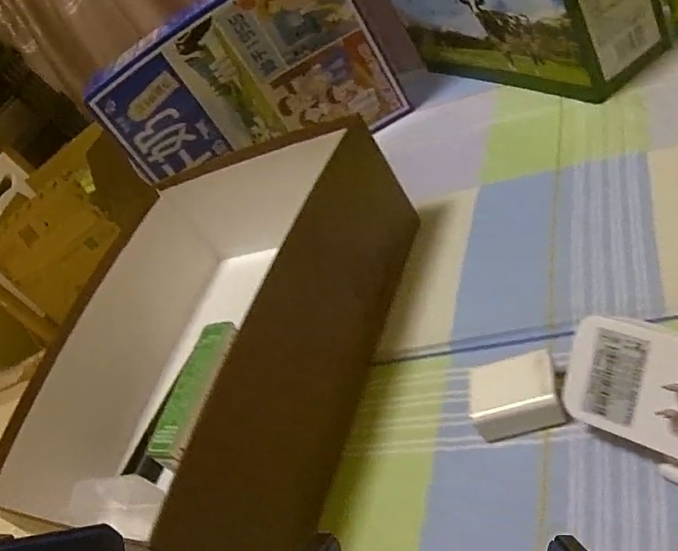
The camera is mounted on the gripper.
Input: What's the depth to the spot at pixel (260, 182)? Roughly is fine. Answer in a sentence.
Output: Measured from the camera, the spot at pixel (260, 182) is 0.56 m away.
Input: Who's farther from the camera here, the spot at pixel (394, 96) or the spot at pixel (439, 290)? Answer in a sentence.
Output: Between the spot at pixel (394, 96) and the spot at pixel (439, 290), the greater distance from the camera belongs to the spot at pixel (394, 96).
Input: How far is the spot at pixel (394, 96) to the spot at pixel (439, 290)? Roughly is fine. Answer in a sentence.
Output: The spot at pixel (439, 290) lies at a distance from the spot at pixel (394, 96) of about 0.30 m.
Input: The spot at pixel (418, 203) — depth? Roughly is fine. Answer in a sentence.
Output: From the lens, the spot at pixel (418, 203) is about 0.56 m away.
Input: Find the real distance, not the image one, between the spot at pixel (418, 203) and the spot at pixel (260, 182). Roughly is fine. Answer in a sentence.
Output: The direct distance between the spot at pixel (418, 203) and the spot at pixel (260, 182) works out to 0.14 m.
Input: Of the two, the spot at pixel (657, 245) and the spot at pixel (503, 270), which is closest to the camera? Answer in a sentence.
Output: Between the spot at pixel (657, 245) and the spot at pixel (503, 270), the one that comes first in depth is the spot at pixel (657, 245).
Input: Estimate the distance between the camera and the spot at pixel (206, 476). Roughly is fine. Answer in a sentence.
Output: The depth of the spot at pixel (206, 476) is 0.31 m.
